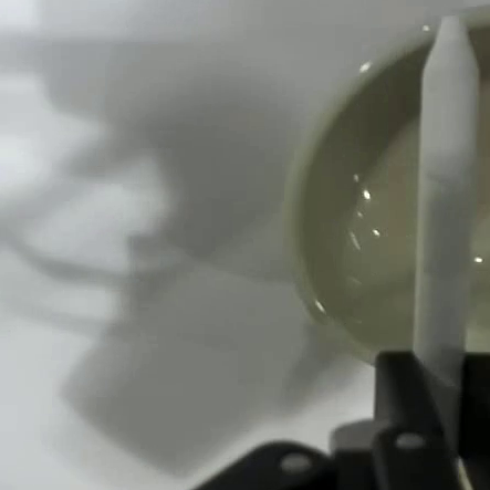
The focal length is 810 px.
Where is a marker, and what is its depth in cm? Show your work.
Pixel: (447, 207)
Opposite edges: (417, 224), (473, 226)
Span in pixels = √((473 − 417)² + (226 − 224)²) = 56 px
Actual span ≈ 1.1 cm
Distance = focal length × actual span ÷ span in pixels = 810 × 1.1 ÷ 56 = 15.9 cm
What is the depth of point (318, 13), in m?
0.287
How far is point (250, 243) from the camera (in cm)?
32.7
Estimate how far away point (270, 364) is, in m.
0.357
